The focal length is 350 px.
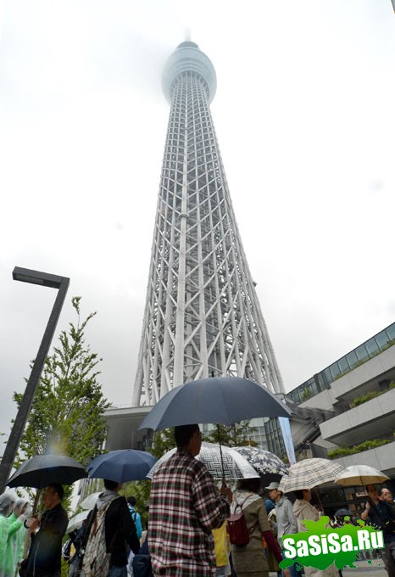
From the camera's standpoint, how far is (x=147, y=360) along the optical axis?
3856 cm

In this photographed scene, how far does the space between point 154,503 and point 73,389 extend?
788cm

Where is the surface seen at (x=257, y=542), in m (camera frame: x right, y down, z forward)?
(0.63, 2.66, 3.72)

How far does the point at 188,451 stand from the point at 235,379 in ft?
3.96

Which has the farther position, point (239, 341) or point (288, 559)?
point (239, 341)

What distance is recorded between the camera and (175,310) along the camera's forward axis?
1480 inches

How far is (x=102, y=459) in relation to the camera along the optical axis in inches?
218

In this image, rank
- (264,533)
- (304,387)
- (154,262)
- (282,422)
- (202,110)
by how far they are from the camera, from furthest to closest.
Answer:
(202,110), (154,262), (304,387), (282,422), (264,533)

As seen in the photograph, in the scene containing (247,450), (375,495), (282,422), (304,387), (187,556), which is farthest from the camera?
(304,387)

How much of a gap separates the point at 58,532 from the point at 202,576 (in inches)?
90.4

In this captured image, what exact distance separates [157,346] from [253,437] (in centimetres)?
1502

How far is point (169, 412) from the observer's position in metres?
3.19

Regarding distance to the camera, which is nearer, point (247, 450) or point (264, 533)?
point (264, 533)

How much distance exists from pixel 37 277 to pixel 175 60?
83.9m

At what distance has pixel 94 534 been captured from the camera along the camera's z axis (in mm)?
3672

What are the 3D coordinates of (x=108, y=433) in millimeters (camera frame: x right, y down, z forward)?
(-7861, 12825, 31469)

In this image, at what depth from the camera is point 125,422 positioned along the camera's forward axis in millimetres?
29953

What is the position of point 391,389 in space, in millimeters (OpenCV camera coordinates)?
(10651, 5570, 19500)

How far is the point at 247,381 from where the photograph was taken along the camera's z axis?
383 cm

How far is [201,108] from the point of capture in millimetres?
62594

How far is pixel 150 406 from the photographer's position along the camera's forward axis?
3078 cm

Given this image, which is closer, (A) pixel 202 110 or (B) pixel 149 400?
(B) pixel 149 400

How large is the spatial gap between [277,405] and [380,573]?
7.15 meters
